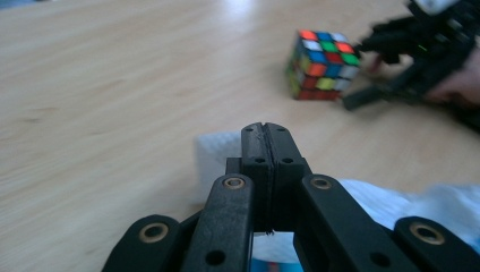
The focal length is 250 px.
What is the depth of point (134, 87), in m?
0.269
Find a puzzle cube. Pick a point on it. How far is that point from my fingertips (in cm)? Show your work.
Where the fingertips would meet: pixel (262, 150), depth ≈ 11.2 cm
Puzzle cube: pixel (322, 69), depth ≈ 25.6 cm
Forward = object depth - fingertip depth = 25.6 - 11.2 = 14.4 cm
Right of the fingertips ≈ 7.6 cm
Down from the fingertips ≈ -7.6 cm
Total distance = sqrt(forward^2 + right^2 + down^2) = sqrt(14.4^2 + 7.6^2 + (-7.6)^2) = 18.0 cm
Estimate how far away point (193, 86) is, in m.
0.282
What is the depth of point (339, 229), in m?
0.054
